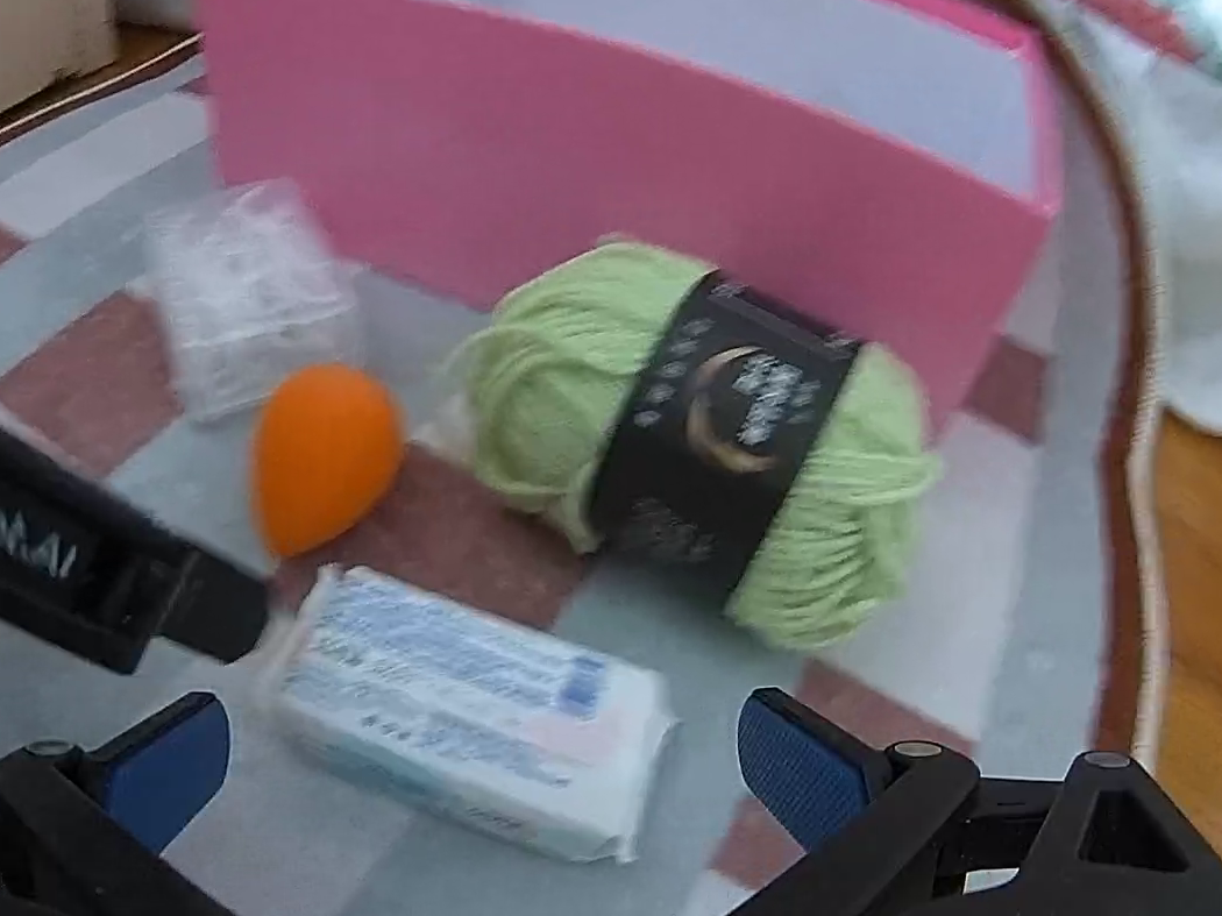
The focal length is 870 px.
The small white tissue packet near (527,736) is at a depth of 181 mm.
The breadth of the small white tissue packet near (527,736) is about 46 mm.
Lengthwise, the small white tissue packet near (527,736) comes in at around 88 mm.
